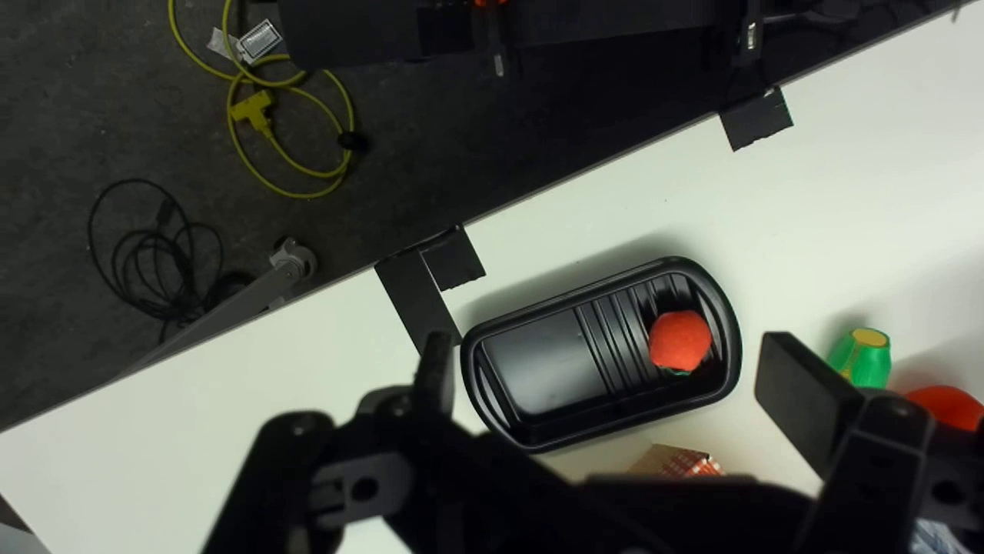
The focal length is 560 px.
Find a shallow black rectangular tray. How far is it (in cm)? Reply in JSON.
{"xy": [565, 383], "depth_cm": 57.6}
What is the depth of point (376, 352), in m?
0.597
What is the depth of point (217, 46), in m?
1.321
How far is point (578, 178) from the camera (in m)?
0.502
